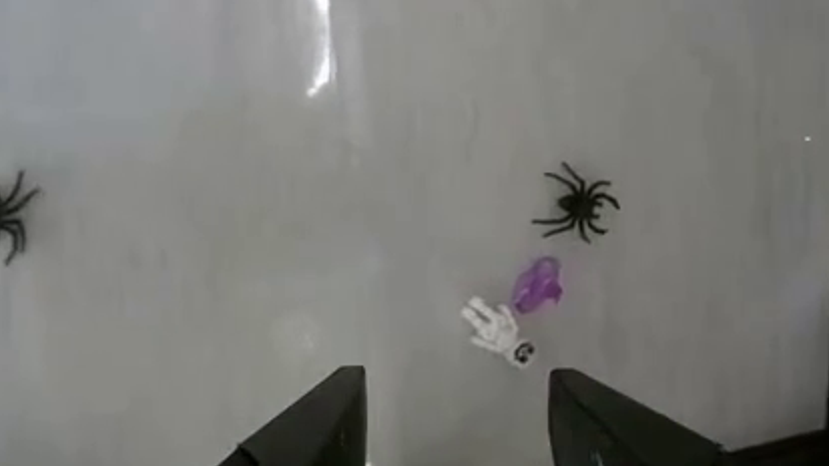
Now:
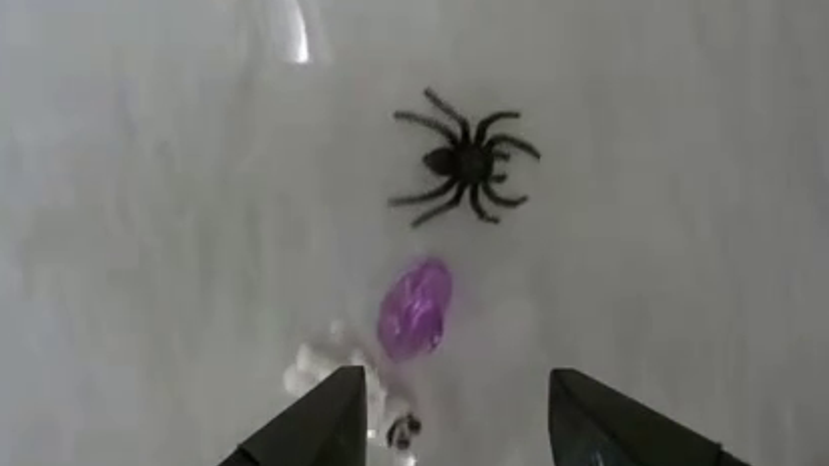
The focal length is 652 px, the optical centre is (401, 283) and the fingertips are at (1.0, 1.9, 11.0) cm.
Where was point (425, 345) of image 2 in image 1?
[540, 306]
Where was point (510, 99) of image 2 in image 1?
[608, 174]
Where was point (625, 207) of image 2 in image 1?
[662, 244]
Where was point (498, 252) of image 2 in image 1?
[589, 258]
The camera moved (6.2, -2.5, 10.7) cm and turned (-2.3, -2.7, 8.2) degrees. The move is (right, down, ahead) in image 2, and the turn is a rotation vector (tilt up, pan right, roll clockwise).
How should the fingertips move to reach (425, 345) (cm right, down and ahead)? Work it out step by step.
Same point in image 1: (540, 306)
Lens distortion: small
With the camera's turn undone = (540, 306) rotated by (2.3, 2.7, -8.2) degrees = (572, 258)
Parallax in x = 572 - 425 = 147 px
Pixels from centre = 572 - 401 = 171 px
Depth = (focal length * move right - pixels from centre * move ahead) / parallax = (652 * 6.2 - 171 * 10.7) / 147 = (4042.4 - 1829.7) / 147 = 2212.7 / 147 = 15.1 cm
Right of the camera = (x - centre x) * depth / focal length = (425 - 401) * 15.1 / 652 = 0.6 cm
Down from the camera = (y - centre y) * depth / focal length = (345 - 283) * 15.1 / 652 = 1.4 cm
From the fingertips = (right, down, depth) - fingertips = (0.6, 1.4, 15.1) - (1.0, 1.9, 11.0) = (-0.4, -0.5, 4.1) cm
Between the fingers? no
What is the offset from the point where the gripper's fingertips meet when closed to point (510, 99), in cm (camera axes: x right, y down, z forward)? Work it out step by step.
Same point in image 1: (608, 174)
Lens distortion: small
With the camera's turn undone = (608, 174) rotated by (2.3, 2.7, -8.2) degrees = (624, 114)
Parallax in x = 624 - 510 = 114 px
Pixels from centre = 624 - 401 = 223 px
Depth = (focal length * move right - pixels from centre * move ahead) / parallax = (652 * 6.2 - 223 * 10.7) / 114 = (4042.4 - 2386.1) / 114 = 1656.3 / 114 = 14.5 cm
Right of the camera = (x - centre x) * depth / focal length = (510 - 401) * 14.5 / 652 = 2.4 cm
Down from the camera = (y - centre y) * depth / focal length = (99 - 283) * 14.5 / 652 = -4.1 cm
From the fingertips = (right, down, depth) - fingertips = (2.4, -4.1, 14.5) - (1.0, 1.9, 11.0) = (1.4, -6.0, 3.5) cm
Between the fingers? no
